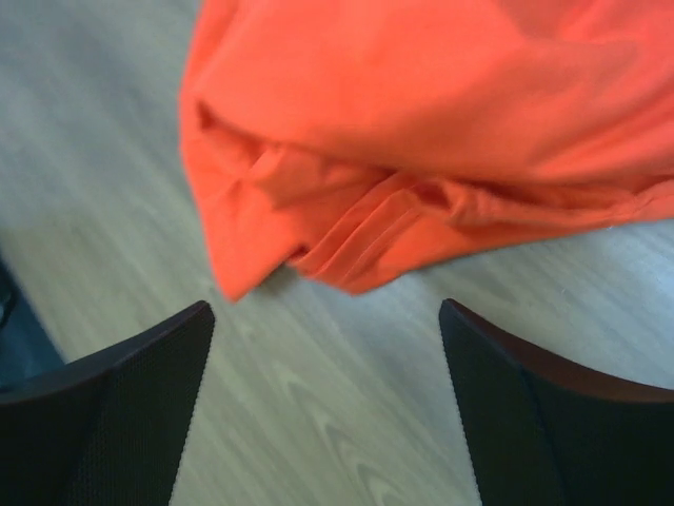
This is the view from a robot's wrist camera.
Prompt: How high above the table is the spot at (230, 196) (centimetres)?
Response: 2.4

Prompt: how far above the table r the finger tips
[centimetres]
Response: 9.2

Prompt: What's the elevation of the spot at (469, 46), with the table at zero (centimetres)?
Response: 6.6

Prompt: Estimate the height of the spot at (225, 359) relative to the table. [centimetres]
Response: 0.0

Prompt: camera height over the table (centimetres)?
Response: 22.1

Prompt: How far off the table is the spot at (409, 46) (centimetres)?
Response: 6.7

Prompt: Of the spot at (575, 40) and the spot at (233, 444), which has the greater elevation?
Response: spot at (575, 40)

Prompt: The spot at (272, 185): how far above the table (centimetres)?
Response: 6.0

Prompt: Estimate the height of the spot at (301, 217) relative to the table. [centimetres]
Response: 3.2

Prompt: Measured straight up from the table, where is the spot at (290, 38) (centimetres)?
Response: 6.7

